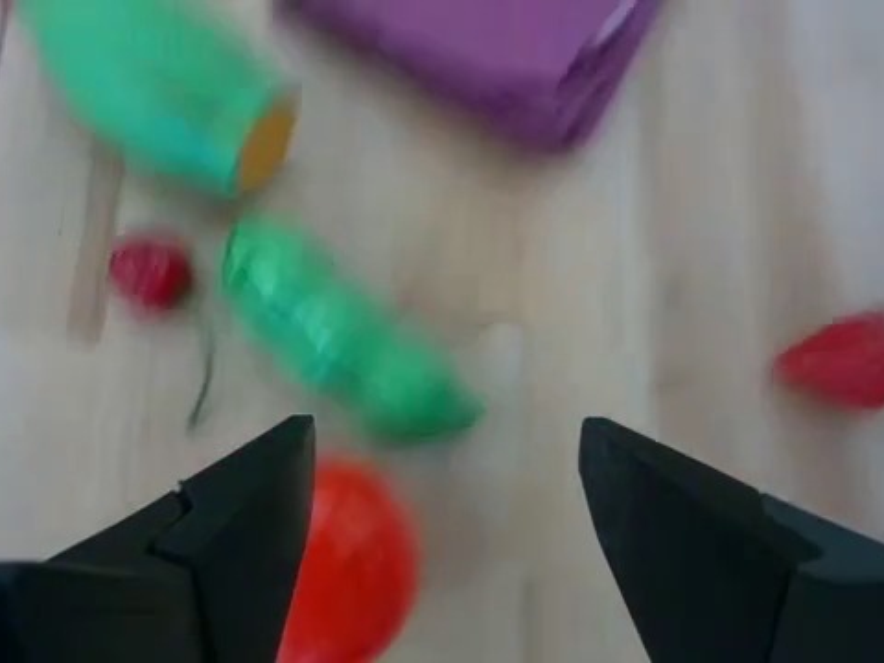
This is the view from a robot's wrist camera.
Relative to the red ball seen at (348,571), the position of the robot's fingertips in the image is higher.
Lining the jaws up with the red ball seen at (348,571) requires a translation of 0.02 m to the left and 0.04 m down.
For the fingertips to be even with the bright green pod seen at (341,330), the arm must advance 0.06 m.
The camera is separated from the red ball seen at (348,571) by 0.14 m.
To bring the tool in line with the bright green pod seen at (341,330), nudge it left.
